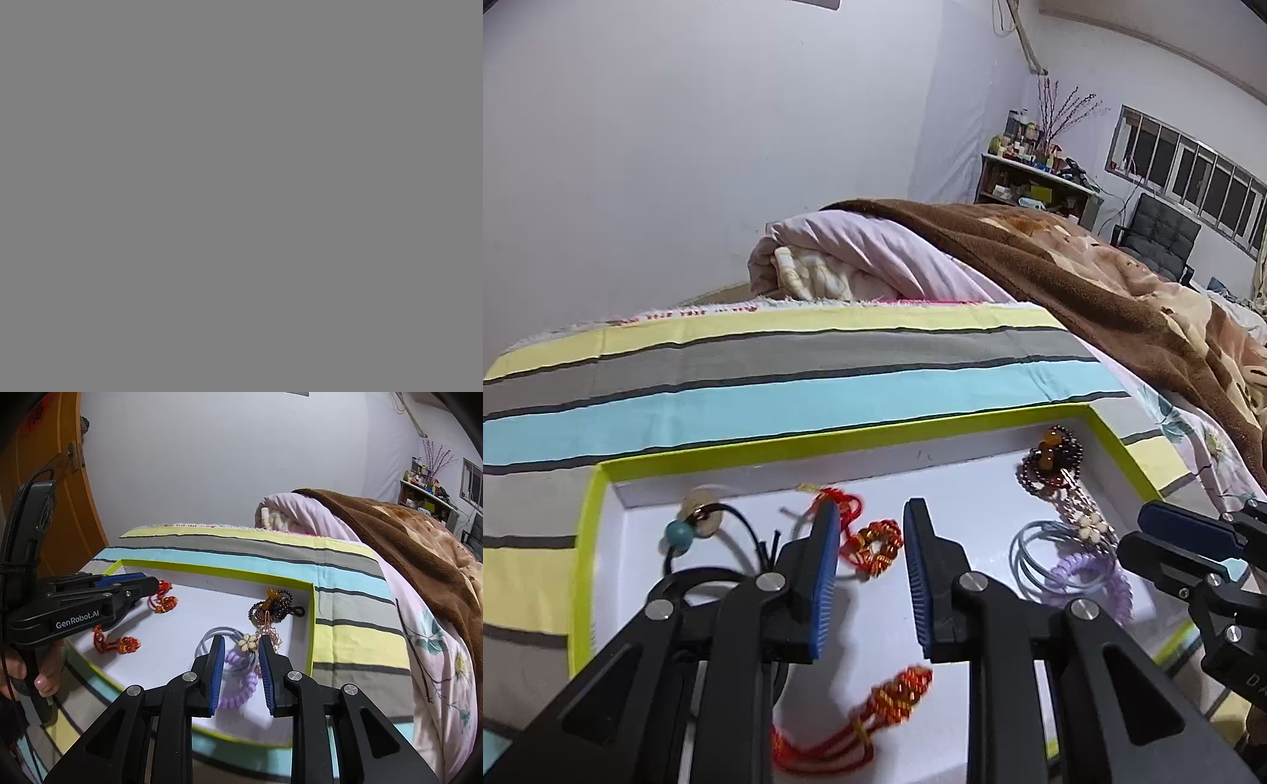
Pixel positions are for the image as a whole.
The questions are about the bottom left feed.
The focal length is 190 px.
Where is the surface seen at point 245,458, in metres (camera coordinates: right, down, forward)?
(0.034, -0.878, 0.959)

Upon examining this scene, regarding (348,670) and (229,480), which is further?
(229,480)

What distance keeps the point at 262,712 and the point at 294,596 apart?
116 millimetres

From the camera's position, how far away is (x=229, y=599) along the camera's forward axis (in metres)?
0.21

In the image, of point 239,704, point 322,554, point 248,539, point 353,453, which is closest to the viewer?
point 239,704

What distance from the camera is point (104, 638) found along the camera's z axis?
169mm

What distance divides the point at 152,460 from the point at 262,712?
4.288 feet

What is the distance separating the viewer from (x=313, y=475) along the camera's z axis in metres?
1.10

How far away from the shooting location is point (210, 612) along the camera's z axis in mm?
197

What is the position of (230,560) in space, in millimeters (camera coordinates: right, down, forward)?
(-13, -50, 270)

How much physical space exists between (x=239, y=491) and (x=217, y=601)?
1.15 metres

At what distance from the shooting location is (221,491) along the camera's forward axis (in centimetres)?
109.6

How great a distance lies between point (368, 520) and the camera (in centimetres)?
40.2

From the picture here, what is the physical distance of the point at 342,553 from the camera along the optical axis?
0.27 m

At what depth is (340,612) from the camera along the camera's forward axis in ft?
0.60

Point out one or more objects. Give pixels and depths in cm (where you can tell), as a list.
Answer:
- purple spiral hair tie (242,682)
- flower charm (247,642): 15.0 cm
- wooden door (76,502)

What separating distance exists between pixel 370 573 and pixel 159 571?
12.00 inches

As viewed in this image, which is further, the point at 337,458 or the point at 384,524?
the point at 337,458
